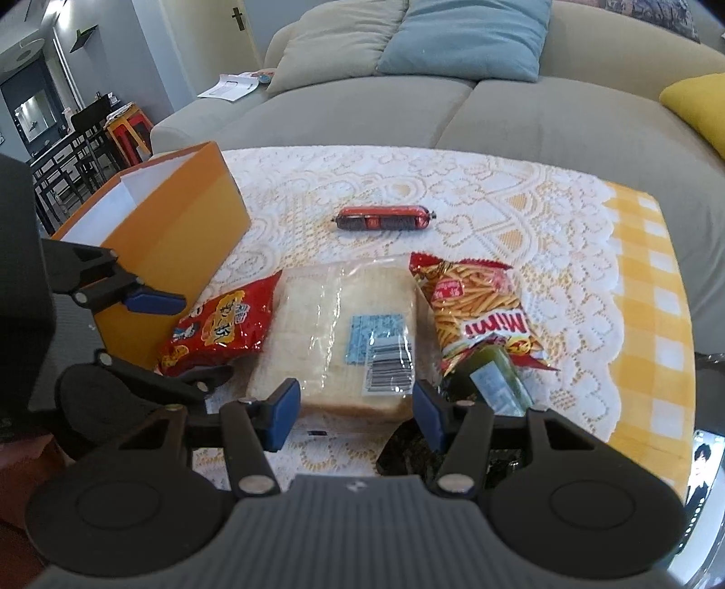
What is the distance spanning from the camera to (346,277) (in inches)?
9.86

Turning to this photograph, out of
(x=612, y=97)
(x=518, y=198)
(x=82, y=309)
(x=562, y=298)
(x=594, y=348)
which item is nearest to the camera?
(x=82, y=309)

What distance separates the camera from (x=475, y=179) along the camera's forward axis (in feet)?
1.176

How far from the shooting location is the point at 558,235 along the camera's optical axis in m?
0.274

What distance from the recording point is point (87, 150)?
2.294 meters

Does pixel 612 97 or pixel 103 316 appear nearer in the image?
pixel 103 316

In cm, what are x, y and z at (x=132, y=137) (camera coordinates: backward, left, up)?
(-199.6, 177.6, 133.5)

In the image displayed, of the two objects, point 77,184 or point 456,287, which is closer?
point 456,287

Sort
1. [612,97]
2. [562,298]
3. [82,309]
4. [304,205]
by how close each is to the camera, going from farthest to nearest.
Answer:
[612,97] > [304,205] > [562,298] > [82,309]

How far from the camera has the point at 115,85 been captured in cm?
195.0

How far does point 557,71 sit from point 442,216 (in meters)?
0.829

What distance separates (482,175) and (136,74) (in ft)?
9.476

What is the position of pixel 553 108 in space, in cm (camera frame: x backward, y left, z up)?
(-46.8, -36.2, 36.6)

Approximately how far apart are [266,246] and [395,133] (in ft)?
1.074

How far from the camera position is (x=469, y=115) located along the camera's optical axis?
0.513 metres

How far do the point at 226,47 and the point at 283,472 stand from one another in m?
3.156

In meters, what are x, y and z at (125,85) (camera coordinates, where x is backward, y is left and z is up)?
(-1.902, 1.964, 1.881)

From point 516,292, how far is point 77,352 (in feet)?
0.921

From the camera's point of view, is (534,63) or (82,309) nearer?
(82,309)

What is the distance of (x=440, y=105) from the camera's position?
1.899 ft

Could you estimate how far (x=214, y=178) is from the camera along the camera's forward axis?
31.5 cm

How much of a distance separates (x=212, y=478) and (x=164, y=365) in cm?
9.5

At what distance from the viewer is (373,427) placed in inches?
7.50
